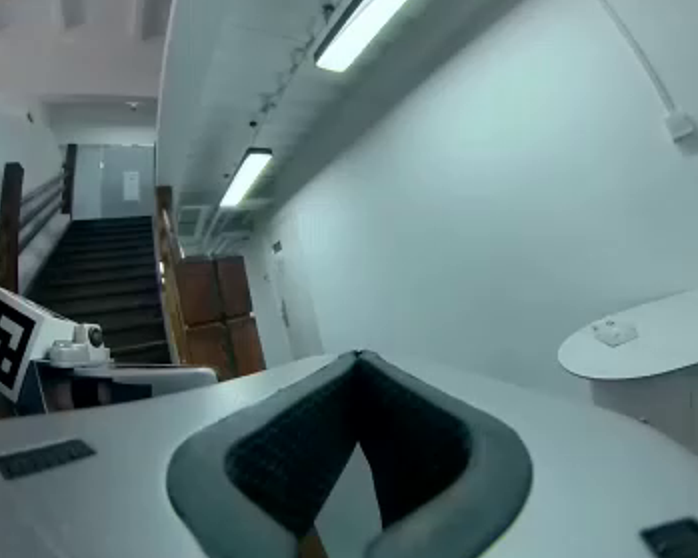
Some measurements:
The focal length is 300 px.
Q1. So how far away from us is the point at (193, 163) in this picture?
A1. Roughly 239.1 centimetres.

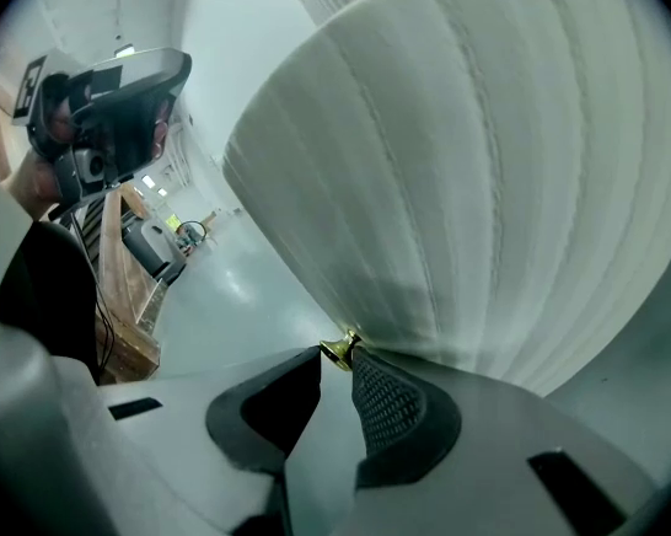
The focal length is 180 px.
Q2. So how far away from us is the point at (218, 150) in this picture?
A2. Roughly 194.8 centimetres.

